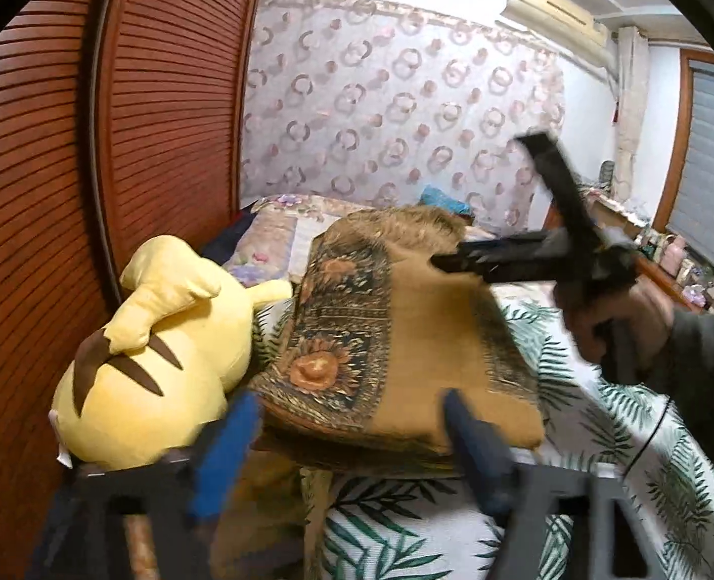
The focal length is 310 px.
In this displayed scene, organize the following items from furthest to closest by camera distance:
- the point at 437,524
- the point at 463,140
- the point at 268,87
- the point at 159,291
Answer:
the point at 463,140, the point at 268,87, the point at 159,291, the point at 437,524

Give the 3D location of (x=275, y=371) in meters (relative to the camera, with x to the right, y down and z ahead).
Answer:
(-0.047, 0.047, 0.174)

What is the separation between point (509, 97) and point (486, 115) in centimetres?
24.1

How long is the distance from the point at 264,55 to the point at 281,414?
83.98 inches

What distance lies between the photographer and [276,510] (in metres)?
0.31

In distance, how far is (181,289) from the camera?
1.172 feet

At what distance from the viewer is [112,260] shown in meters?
0.43

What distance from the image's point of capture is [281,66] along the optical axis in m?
1.55

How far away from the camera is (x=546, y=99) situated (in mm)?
1632

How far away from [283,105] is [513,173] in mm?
1614

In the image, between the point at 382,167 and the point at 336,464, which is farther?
the point at 382,167

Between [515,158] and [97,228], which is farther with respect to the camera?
[515,158]

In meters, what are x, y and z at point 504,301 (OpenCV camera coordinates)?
(0.181, 0.011, 0.354)

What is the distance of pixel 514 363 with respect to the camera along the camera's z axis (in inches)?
7.08

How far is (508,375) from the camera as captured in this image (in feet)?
0.56

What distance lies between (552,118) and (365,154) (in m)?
1.44

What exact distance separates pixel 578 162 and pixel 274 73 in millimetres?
2278

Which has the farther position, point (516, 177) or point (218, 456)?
point (516, 177)

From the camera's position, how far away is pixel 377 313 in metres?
0.21

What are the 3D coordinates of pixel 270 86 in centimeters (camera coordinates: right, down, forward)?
(-52.4, -130.2, 162.7)

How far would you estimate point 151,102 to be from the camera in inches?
16.79

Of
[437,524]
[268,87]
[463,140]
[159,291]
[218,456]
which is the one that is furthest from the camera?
[463,140]

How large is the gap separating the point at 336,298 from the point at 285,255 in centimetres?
65.1
